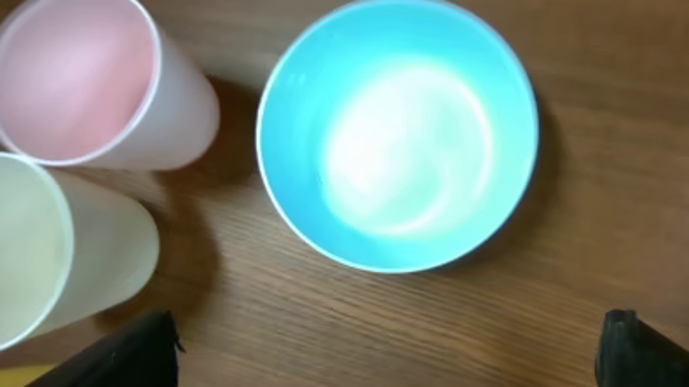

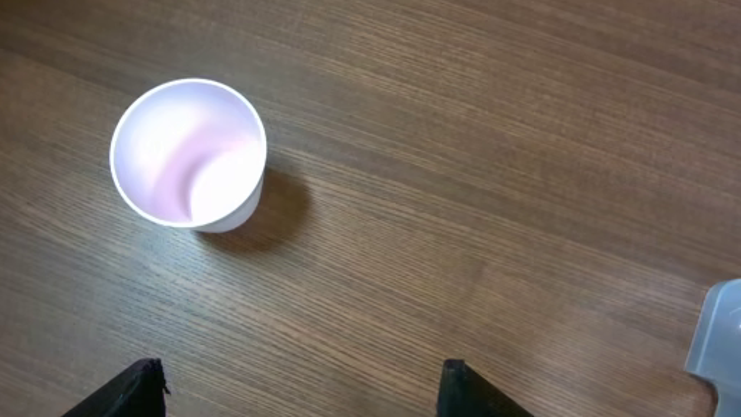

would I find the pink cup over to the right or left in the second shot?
left

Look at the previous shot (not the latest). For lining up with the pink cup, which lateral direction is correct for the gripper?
left

